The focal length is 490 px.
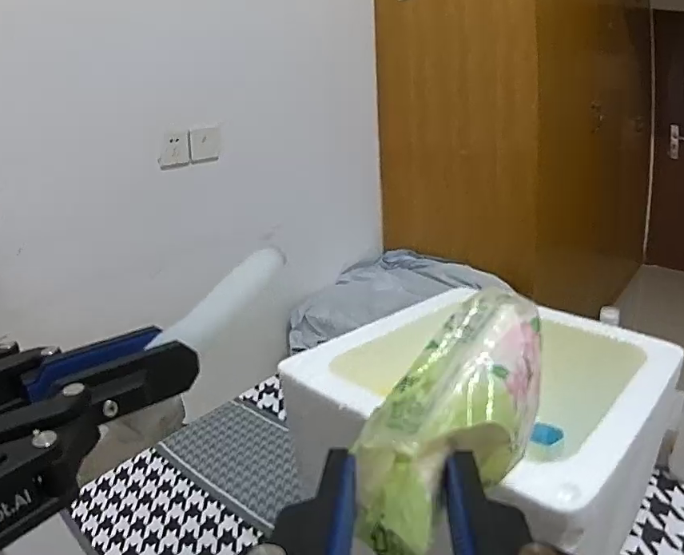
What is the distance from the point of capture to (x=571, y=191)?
1644 millimetres

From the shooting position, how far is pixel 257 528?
1.142 feet

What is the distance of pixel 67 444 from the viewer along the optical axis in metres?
0.107

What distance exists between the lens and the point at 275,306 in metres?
1.474

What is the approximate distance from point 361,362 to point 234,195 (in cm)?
110.0

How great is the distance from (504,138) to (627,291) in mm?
2005

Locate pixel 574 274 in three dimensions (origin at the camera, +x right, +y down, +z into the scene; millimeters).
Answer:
(939, -30, 1831)

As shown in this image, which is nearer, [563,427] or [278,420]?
[563,427]

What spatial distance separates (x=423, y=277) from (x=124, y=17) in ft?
3.868

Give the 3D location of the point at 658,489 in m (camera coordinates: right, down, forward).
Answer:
(0.267, 0.175, 0.324)

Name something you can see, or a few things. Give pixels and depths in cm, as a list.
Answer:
- green tissue pack [455, 410]: 11.3 cm
- foam box [591, 473]: 15.4 cm

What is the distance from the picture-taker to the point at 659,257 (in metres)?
3.234

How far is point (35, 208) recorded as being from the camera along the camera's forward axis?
0.908 metres

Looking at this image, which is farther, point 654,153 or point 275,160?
point 654,153

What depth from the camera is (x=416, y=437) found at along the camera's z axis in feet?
0.358

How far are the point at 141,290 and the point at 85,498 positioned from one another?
812mm

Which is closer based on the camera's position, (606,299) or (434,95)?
(434,95)

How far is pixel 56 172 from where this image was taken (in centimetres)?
93.2
